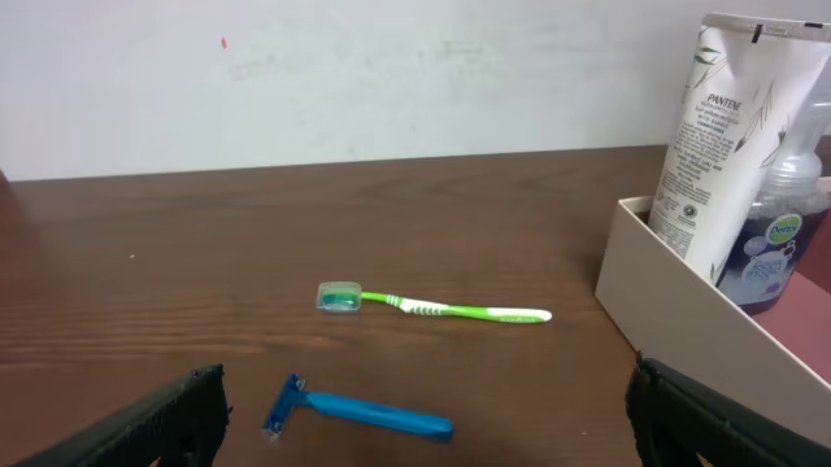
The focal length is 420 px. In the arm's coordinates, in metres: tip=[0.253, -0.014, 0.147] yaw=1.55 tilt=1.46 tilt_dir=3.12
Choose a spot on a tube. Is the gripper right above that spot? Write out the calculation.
Tube: at (760, 59)
Going straight down, the gripper lands: below the image
Offset right in the image ≈ 0.174 m
Offset up in the image ≈ 0.165 m
Image right, in the arm's axes = (cos(yaw), sin(yaw)) = (cos(1.55), sin(1.55)) = (0.021, 1.000)
Image up, in the arm's axes = (-sin(yaw), cos(yaw)) = (-1.000, 0.021)
Move = offset right × image right + offset up × image up = 0.174 × (0.021, 1.000) + 0.165 × (-1.000, 0.021) = (-0.161, 0.177) m
Goal = tip + move = (0.253, -0.014) + (-0.161, 0.177) = (0.092, 0.163) m
Length of the move = √((-0.161)² + 0.177²) = 0.239 m
Lined up (within 0.02 m)? 0.239 ≥ 0.02, so no
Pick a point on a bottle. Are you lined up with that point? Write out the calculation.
Bottle: at (788, 209)
Going straight down, the gripper lands: below the image
Offset right in the image ≈ 0.238 m
Offset up in the image ≈ 0.175 m
Image right, in the arm's axes = (cos(yaw), sin(yaw)) = (cos(1.55), sin(1.55)) = (0.021, 1.000)
Image up, in the arm's axes = (-sin(yaw), cos(yaw)) = (-1.000, 0.021)
Move = offset right × image right + offset up × image up = 0.238 × (0.021, 1.000) + 0.175 × (-1.000, 0.021) = (-0.170, 0.242) m
Goal = tip + move = (0.253, -0.014) + (-0.170, 0.242) = (0.083, 0.228) m
Length of the move = √((-0.170)² + 0.242²) = 0.296 m
Lined up (within 0.02 m)? 0.296 ≥ 0.02, so no
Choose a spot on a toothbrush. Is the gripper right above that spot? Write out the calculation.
Toothbrush: at (342, 296)
Going straight down, the gripper lands: below the image
Offset right in the image ≈ -0.064 m
Offset up in the image ≈ 0.203 m
Image right, in the arm's axes = (cos(yaw), sin(yaw)) = (cos(1.55), sin(1.55)) = (0.021, 1.000)
Image up, in the arm's axes = (-sin(yaw), cos(yaw)) = (-1.000, 0.021)
Move = offset right × image right + offset up × image up = -0.064 × (0.021, 1.000) + 0.203 × (-1.000, 0.021) = (-0.204, -0.060) m
Goal = tip + move = (0.253, -0.014) + (-0.204, -0.060) = (0.049, -0.074) m
Length of the move = √((-0.204)² + (-0.060)²) = 0.213 m
Lined up (within 0.02 m)? 0.213 ≥ 0.02, so no
